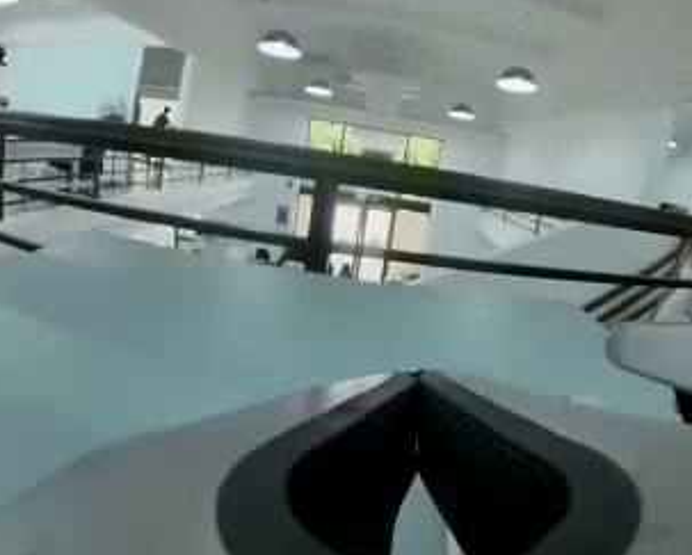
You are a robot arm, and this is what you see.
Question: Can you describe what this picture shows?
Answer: A tilted view past a dark gripper over a pale surface, with black railings, a bright white hall, hanging lamps and glass doors beyond.

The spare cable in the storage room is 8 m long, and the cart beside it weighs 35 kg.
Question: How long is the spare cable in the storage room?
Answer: The spare cable is 8 m long.

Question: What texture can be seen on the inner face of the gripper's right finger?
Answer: It has a pattern of small raised bumps or dots.

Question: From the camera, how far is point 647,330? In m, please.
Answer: Roughly 0.13 m.

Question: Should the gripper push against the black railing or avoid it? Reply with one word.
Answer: Avoid

